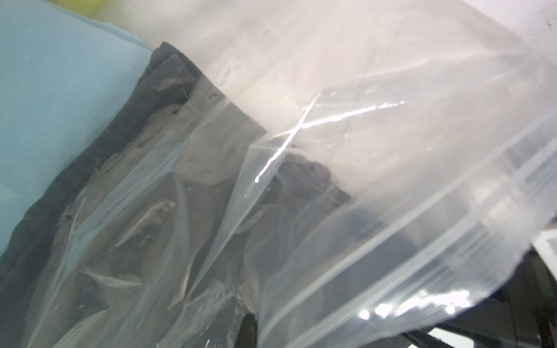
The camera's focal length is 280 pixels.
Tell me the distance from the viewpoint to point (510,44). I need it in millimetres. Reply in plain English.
Close to 297 mm.
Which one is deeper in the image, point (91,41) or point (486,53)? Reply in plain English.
Point (486,53) is further.
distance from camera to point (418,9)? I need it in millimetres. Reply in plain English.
Somewhere near 291 mm.
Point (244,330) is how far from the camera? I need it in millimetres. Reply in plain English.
Maybe 84 mm.
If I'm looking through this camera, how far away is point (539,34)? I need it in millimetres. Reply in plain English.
It's about 299 mm away.
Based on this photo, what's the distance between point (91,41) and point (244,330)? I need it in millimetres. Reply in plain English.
Roughly 200 mm.
